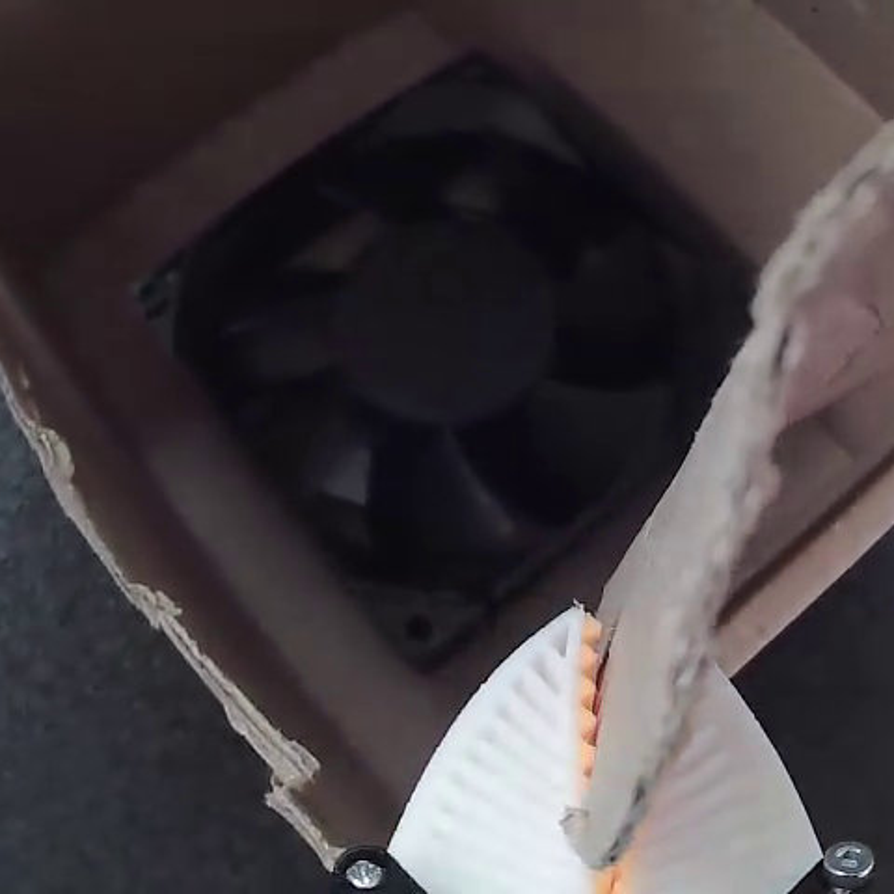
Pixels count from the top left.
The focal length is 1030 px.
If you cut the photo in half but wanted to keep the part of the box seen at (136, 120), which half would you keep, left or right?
left
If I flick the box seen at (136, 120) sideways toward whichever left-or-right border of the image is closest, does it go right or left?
left
